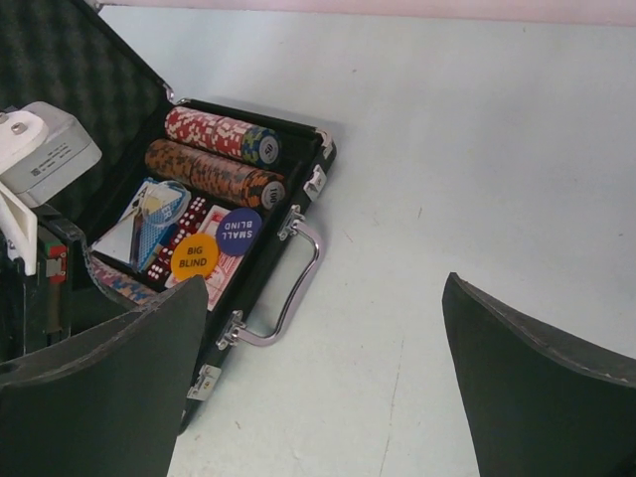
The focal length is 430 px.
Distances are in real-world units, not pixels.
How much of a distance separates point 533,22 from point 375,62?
0.536 feet

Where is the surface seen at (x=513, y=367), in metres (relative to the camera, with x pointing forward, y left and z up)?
(0.093, -0.043, -0.028)

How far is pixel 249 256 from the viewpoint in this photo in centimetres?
36.5

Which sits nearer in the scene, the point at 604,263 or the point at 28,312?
the point at 28,312

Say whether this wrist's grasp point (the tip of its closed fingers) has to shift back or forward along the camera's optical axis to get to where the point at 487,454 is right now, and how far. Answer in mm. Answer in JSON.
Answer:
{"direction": "back", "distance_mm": 42}

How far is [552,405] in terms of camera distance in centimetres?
7.7

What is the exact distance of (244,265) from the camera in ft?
1.19

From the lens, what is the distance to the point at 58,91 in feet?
1.35

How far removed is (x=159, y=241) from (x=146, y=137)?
12.7 cm

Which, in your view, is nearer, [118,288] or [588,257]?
[588,257]

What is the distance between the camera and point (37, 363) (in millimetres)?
77

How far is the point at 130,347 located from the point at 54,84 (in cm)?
41.5

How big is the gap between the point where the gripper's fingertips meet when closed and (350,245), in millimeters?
237

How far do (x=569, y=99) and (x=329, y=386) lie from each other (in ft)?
1.07

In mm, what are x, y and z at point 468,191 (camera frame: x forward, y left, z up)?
(371, -131, 41)

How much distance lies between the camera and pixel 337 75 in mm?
481

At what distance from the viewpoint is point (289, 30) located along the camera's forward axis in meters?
0.54

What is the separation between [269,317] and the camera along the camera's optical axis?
377mm

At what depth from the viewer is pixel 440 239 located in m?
0.36

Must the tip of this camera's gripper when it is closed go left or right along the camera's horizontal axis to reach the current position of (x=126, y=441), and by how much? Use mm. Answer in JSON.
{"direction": "left", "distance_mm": 42}

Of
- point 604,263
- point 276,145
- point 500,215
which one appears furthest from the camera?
point 276,145

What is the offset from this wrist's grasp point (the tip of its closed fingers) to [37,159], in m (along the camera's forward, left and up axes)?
(0.039, 0.124, 0.052)

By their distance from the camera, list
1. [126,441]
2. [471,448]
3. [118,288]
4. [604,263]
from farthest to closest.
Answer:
[118,288] → [604,263] → [471,448] → [126,441]

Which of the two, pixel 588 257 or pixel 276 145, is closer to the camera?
pixel 588 257

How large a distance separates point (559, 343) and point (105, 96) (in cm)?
48.0

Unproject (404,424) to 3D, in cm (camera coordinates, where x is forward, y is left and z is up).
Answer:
(30.9, -6.3, -13.6)

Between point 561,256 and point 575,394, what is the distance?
0.957ft
